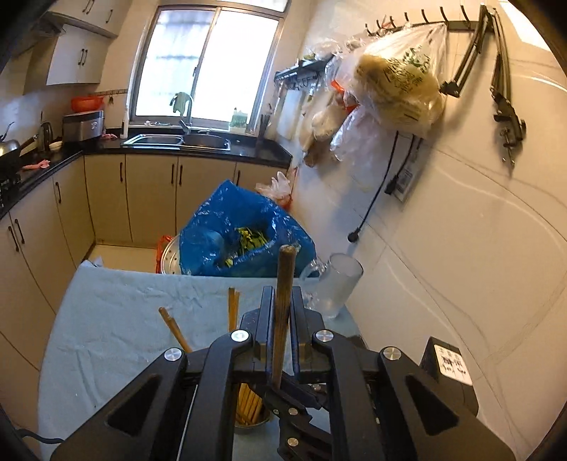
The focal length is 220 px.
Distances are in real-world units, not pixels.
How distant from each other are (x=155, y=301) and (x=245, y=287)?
0.218m

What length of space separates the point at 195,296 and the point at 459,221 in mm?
609

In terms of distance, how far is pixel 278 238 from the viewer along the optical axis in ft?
2.122

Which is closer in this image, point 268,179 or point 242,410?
point 242,410

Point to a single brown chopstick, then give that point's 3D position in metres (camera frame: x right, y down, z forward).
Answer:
(284, 305), at (0.001, 0.034, 0.103)

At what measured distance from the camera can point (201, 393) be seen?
0.050 m

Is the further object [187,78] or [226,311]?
[187,78]

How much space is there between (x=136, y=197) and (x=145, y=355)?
1258 mm

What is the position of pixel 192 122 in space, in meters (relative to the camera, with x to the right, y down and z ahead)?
(-0.761, -0.966, 1.555)

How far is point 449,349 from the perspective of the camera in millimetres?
106

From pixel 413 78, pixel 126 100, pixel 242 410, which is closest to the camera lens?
pixel 242 410

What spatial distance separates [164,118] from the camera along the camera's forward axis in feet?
4.866

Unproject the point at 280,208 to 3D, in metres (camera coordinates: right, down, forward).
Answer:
(-0.008, -0.105, 0.801)

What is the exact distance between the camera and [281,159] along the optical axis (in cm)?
137.9

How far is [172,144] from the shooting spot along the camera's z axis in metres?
1.161

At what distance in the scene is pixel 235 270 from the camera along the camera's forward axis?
1.956 ft

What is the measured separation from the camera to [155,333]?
34.0 centimetres

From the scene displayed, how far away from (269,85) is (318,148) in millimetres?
1026
